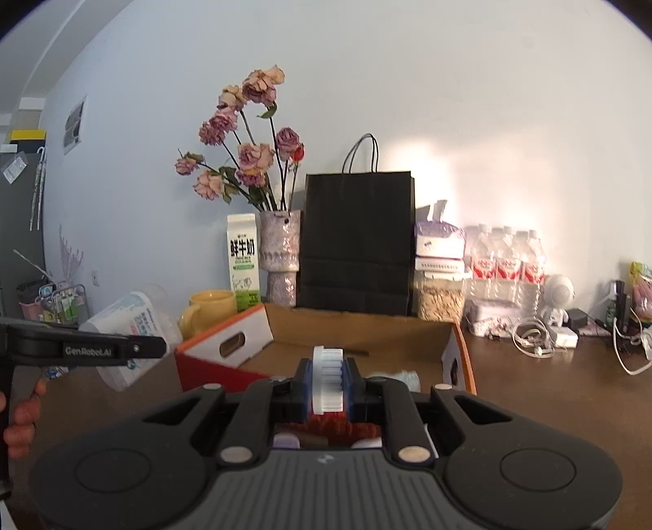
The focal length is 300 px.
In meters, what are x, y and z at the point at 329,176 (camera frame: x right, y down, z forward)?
(0.006, -0.267, 0.649)

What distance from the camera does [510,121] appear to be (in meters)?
0.542

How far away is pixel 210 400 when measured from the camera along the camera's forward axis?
79mm

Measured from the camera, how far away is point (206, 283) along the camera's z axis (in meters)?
0.982

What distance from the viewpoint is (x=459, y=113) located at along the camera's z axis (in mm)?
586

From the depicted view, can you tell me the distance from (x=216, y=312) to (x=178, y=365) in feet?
0.698

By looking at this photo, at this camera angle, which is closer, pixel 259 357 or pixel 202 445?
pixel 202 445

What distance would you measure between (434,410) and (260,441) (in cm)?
5.3

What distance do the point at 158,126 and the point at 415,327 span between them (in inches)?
47.20

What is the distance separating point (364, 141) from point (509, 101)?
1.299 ft

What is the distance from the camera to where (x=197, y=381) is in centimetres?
31.7

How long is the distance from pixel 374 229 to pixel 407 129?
28.2 cm

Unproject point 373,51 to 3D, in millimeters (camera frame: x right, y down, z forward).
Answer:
(125, -650, 612)

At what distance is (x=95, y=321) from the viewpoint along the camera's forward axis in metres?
0.183

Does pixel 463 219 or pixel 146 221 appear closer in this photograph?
pixel 463 219

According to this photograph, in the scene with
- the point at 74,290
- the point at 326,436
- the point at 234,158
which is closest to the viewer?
the point at 326,436

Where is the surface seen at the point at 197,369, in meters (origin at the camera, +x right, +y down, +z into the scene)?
(-0.145, 0.083, 0.310)

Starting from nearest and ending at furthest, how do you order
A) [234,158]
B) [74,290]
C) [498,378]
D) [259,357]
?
[498,378]
[259,357]
[234,158]
[74,290]

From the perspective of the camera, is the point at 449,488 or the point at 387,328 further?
the point at 387,328

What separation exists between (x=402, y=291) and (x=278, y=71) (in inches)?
20.23

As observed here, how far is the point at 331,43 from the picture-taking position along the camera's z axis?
0.643 meters

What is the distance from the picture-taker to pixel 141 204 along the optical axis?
3.454 ft

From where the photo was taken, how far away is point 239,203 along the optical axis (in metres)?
0.865
